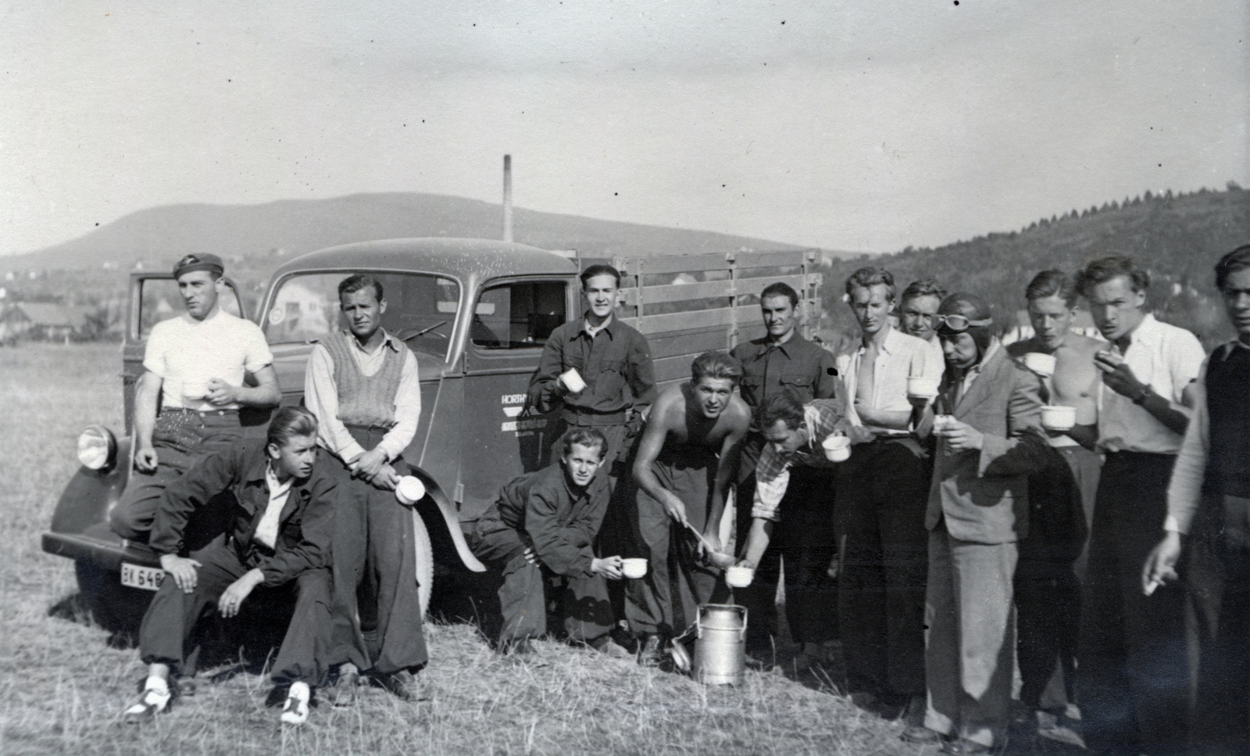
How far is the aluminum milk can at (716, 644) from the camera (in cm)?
428.5
